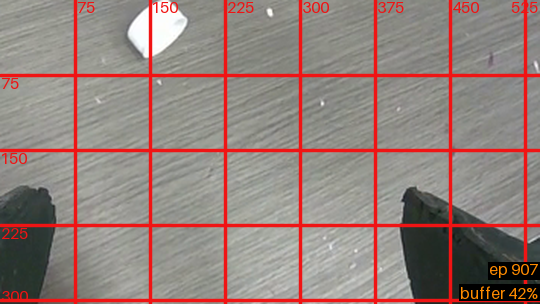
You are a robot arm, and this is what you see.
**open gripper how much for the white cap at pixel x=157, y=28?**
approximately 3.1cm

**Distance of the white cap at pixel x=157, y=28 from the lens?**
approximately 31.5cm

